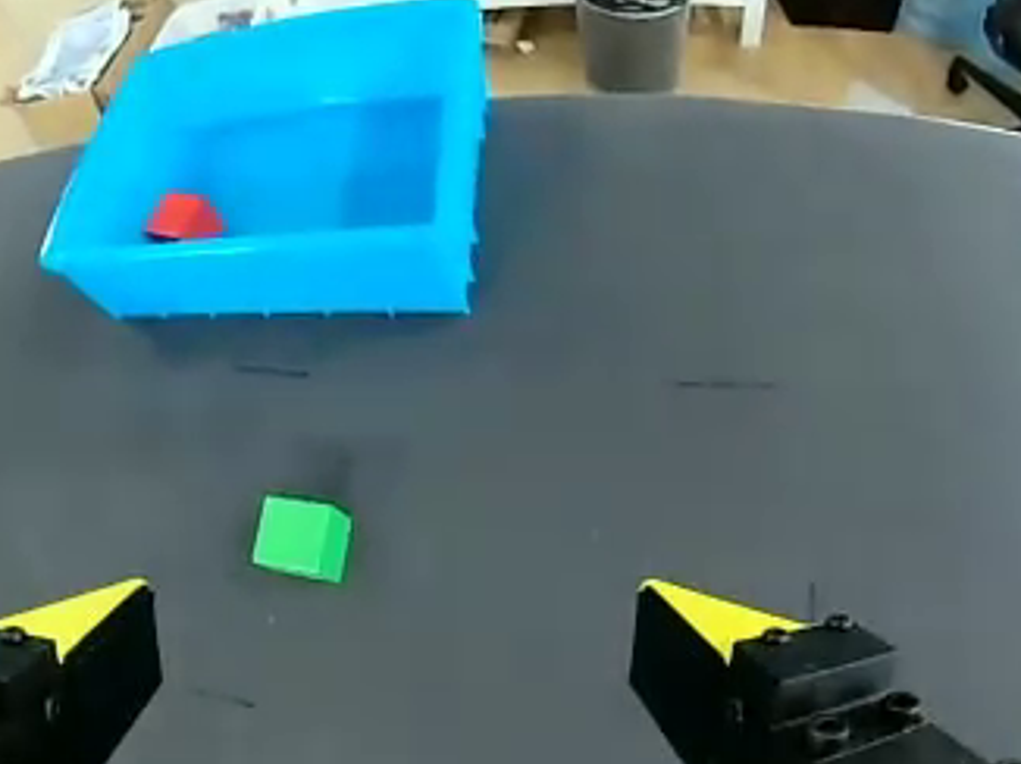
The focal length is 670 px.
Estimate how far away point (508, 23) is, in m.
1.411
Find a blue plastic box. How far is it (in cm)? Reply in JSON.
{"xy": [324, 129], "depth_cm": 39.2}
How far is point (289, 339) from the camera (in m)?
0.335
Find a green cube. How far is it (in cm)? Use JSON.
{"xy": [305, 536], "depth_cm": 25.8}
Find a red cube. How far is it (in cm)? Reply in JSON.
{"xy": [186, 217], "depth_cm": 34.8}
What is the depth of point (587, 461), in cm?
27.4
